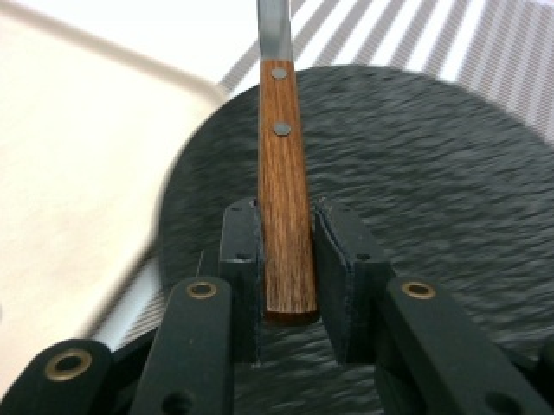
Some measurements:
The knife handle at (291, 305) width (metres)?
0.013 metres.
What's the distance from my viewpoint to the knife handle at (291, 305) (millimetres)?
86 millimetres.
